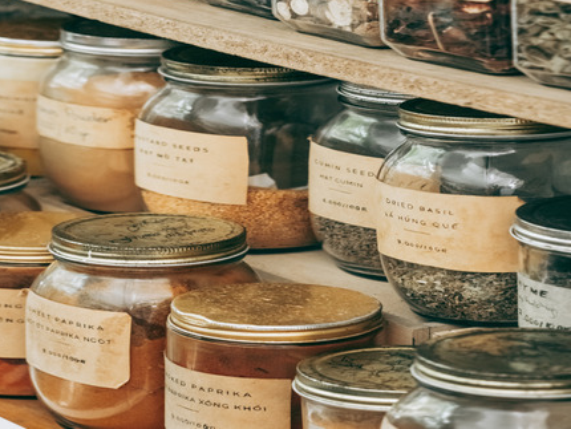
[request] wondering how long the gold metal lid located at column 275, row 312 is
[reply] 0.090 metres
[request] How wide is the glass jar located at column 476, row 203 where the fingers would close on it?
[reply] 0.105 metres
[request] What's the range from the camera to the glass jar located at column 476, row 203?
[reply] 1.011 metres
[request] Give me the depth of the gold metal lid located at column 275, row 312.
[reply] 1.017 metres
